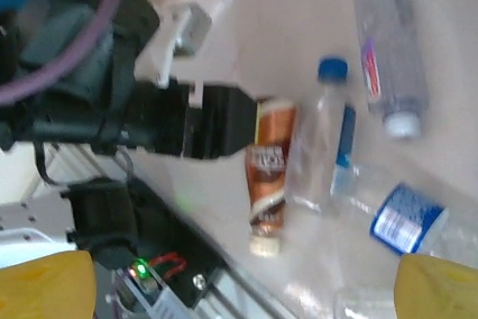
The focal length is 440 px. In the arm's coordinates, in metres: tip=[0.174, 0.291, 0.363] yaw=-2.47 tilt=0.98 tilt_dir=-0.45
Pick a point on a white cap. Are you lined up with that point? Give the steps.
White cap: pixel (402, 125)
Where the gripper would land if lowered straight down: (470, 289)
Error right in the image ≈ -0.028 m
Error up in the image ≈ 0.137 m
Image right, in the arm's axes = (cos(yaw), sin(yaw)) = (cos(-2.47), sin(-2.47)) = (-0.783, -0.622)
Image up, in the arm's axes = (-sin(yaw), cos(yaw)) = (0.622, -0.783)
Move = error right * image right + error up * image up = -0.028 * (-0.783, -0.622) + 0.137 * (0.622, -0.783) = (0.107, -0.090) m
New position = tip + move = (0.174, 0.291) + (0.107, -0.090) = (0.281, 0.201) m
Length of the move = sqrt(0.107^2 + (-0.090)^2) = 0.140 m
Lined up (within 0.02 m)? 0.140 >= 0.02, so no
